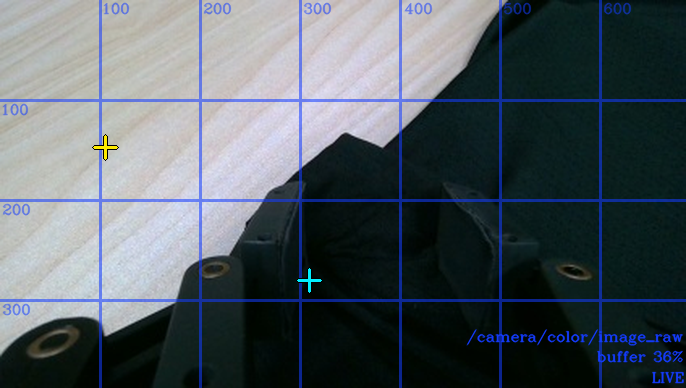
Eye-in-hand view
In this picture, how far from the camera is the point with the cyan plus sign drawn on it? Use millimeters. ~96 millimetres.
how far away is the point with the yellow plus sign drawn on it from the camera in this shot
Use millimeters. ~129 millimetres.
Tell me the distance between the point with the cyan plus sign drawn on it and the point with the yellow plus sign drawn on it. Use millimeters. ~95 millimetres.
